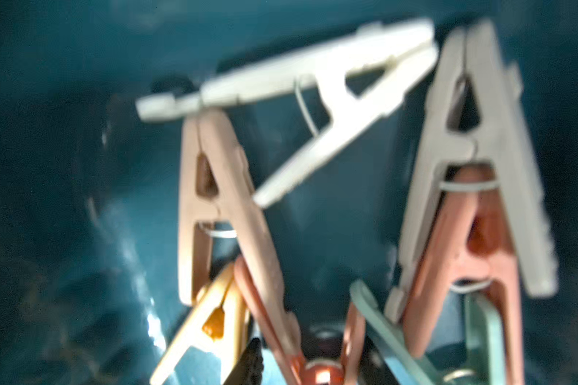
wrist-cam fingertip alignment to the pink clothespin at pixel (x=320, y=377)	right 0.006 m; down 0.004 m
